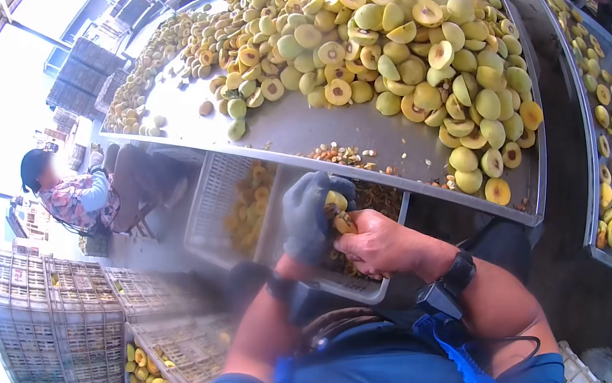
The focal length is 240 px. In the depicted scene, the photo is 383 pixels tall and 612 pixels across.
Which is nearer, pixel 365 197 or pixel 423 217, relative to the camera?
pixel 423 217

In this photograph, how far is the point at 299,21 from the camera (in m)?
0.490

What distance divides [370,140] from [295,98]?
0.243m

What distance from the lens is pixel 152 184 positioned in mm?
1259

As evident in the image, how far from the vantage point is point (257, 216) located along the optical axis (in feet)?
3.047

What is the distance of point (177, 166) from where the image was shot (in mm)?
1277

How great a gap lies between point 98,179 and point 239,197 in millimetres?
874

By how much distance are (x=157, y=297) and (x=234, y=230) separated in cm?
45.2

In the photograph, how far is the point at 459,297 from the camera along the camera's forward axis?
0.781 feet

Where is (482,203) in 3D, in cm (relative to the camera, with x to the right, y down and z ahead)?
(31.0, 1.7, 33.8)

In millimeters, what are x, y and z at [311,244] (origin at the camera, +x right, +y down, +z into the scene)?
(7, 72, 321)

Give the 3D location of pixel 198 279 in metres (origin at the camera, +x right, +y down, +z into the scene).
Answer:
(-0.610, 0.489, 1.199)

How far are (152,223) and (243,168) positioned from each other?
97.9cm

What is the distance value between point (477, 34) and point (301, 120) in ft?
1.550

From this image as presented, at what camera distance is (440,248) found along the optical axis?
0.867 ft

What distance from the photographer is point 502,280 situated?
0.758 ft

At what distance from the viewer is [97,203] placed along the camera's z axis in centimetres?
90.0

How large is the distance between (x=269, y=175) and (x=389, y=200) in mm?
474

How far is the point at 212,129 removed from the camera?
2.537 feet
